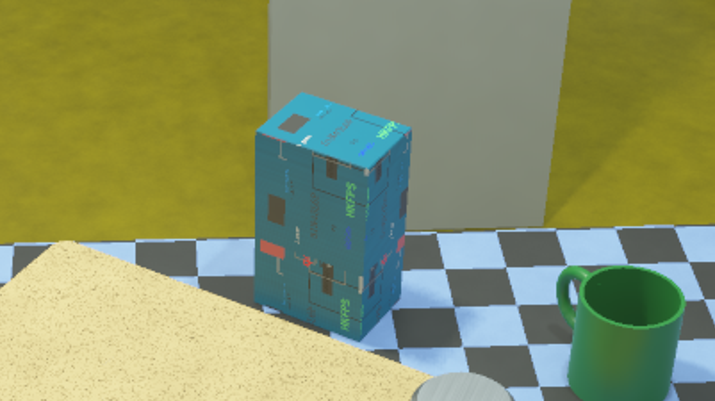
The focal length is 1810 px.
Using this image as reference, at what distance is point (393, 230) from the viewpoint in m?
1.35

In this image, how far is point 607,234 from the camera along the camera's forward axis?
58.59 inches

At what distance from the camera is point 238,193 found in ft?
9.06

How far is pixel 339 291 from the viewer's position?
1.34m

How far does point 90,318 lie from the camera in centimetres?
136.7

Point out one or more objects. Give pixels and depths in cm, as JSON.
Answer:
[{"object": "box", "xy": [330, 214], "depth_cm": 130.9}, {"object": "mug", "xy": [617, 351], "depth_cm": 127.5}]

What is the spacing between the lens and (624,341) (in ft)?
4.16
